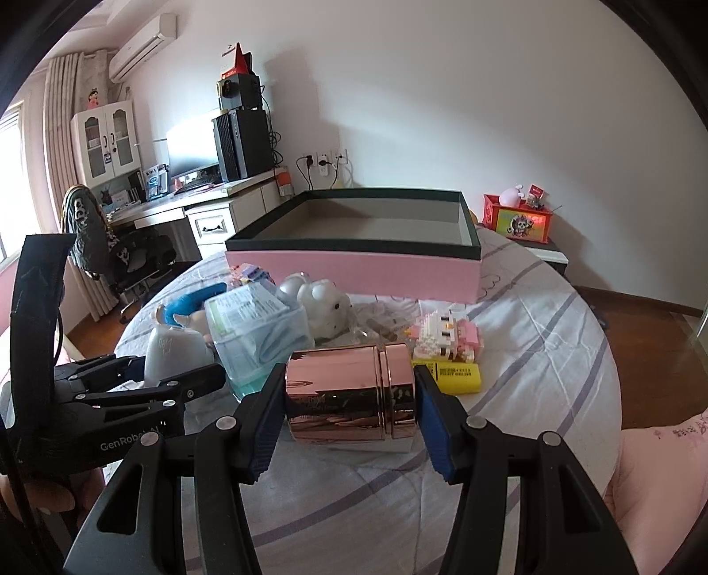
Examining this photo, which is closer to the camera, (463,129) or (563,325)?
(563,325)

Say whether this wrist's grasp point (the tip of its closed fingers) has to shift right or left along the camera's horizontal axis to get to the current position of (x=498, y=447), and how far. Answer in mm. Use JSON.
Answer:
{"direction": "right", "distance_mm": 41}

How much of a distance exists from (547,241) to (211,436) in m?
1.470

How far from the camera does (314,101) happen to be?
1.157 meters

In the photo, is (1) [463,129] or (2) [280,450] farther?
(1) [463,129]

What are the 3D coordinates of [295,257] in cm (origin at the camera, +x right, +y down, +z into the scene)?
(-5.3, -4.7, 27.1)

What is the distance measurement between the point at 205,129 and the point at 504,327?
5.764 ft

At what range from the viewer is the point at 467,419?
0.244 ft

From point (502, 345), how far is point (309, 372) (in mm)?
163

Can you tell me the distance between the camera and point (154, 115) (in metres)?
1.343

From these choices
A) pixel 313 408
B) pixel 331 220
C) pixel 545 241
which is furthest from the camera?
pixel 545 241

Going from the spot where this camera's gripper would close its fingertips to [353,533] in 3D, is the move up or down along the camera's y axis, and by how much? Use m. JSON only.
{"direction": "down", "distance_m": 0.076}

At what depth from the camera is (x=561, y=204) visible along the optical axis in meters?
1.084

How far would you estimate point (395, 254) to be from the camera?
240 millimetres

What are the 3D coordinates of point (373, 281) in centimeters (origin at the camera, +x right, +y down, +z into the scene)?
(2.4, -2.1, 26.3)

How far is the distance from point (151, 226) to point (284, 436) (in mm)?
1977

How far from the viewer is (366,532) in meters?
0.098

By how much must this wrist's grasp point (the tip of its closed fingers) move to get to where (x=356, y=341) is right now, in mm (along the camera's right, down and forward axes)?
(5, -6, 90)

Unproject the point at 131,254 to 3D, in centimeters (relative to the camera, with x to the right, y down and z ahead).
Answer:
(-142.6, -31.7, 135.6)

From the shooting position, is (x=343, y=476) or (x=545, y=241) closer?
(x=343, y=476)

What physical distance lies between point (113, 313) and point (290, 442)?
2.421 m

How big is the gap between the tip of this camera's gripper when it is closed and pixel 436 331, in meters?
0.083

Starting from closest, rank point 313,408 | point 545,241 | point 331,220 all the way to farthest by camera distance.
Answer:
point 313,408, point 331,220, point 545,241

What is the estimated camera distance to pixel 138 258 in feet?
4.587

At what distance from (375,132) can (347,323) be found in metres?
1.318

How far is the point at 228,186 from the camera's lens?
1.030 meters

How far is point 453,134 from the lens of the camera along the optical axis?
1.094 meters
